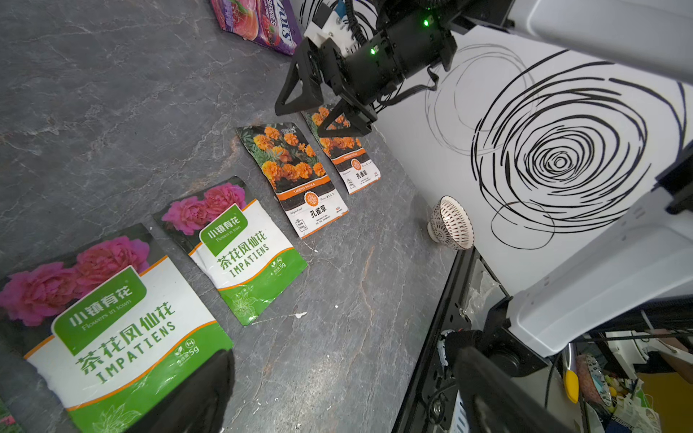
side offset from the fingertips to the flower-field packet at 107,320 ... 19.4 cm left
the flower-field packet at 107,320 offset from the fingertips along pointing direction ... 7.9 cm
